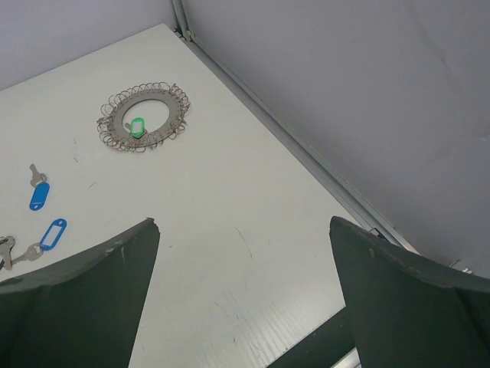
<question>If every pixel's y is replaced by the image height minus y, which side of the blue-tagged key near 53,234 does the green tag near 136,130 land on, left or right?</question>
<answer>right</answer>
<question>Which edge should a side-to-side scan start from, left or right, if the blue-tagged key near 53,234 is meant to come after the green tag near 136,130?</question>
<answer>right</answer>
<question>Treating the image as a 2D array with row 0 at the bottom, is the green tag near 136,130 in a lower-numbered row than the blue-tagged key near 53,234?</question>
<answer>no</answer>
